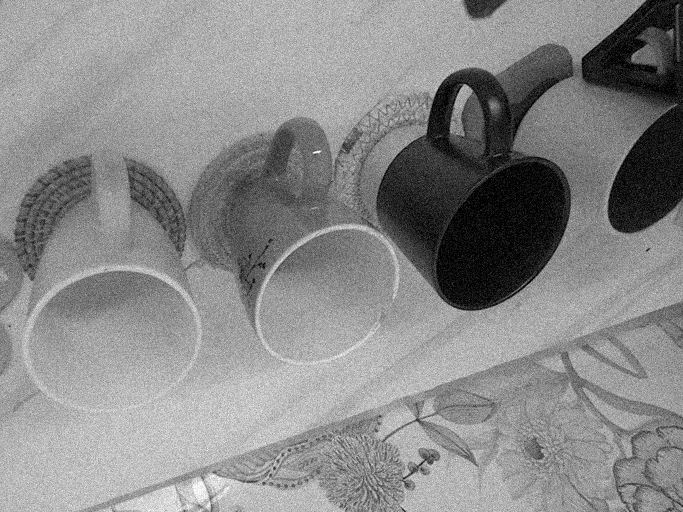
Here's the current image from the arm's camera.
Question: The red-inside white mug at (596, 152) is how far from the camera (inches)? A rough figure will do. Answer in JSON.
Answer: {"answer_in": 13}

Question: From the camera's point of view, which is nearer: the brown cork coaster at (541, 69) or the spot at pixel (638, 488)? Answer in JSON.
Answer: {"answer": "brown cork coaster at (541, 69)"}

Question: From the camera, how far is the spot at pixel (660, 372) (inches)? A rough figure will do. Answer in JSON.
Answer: {"answer_in": 25}

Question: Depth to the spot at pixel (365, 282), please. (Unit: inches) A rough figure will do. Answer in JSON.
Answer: {"answer_in": 11}

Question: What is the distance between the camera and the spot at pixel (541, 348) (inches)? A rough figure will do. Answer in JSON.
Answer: {"answer_in": 23}

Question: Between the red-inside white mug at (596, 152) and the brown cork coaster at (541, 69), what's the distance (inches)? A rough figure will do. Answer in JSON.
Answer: {"answer_in": 3}

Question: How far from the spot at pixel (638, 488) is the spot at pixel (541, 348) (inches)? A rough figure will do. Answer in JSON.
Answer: {"answer_in": 6}

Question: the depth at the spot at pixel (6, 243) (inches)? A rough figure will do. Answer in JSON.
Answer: {"answer_in": 10}

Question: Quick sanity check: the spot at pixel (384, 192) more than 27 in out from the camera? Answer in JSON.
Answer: {"answer": false}

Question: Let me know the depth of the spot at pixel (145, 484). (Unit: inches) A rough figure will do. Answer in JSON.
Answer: {"answer_in": 16}

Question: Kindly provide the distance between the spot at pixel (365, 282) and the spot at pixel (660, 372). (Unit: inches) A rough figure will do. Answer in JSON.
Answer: {"answer_in": 20}

